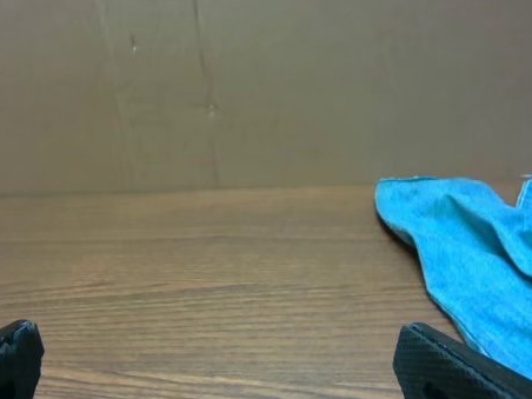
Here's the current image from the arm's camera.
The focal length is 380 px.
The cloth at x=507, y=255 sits 38.6 cm from the gripper's fingertips.
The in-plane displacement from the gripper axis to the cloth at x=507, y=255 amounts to 27.6 cm right and 12.6 cm down.
